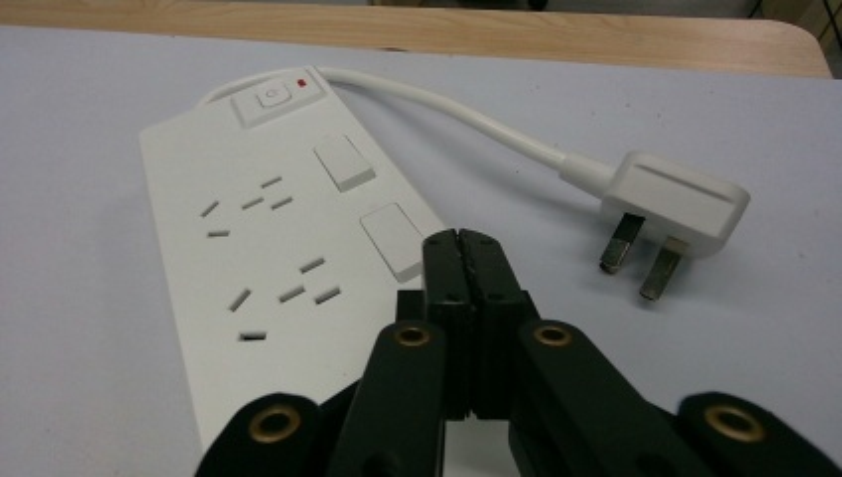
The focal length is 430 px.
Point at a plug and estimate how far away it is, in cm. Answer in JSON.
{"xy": [676, 205], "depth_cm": 12.2}
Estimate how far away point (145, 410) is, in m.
0.14
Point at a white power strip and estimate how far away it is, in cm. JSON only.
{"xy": [296, 221], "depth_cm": 14.4}
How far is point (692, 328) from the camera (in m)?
0.13
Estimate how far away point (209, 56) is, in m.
0.27
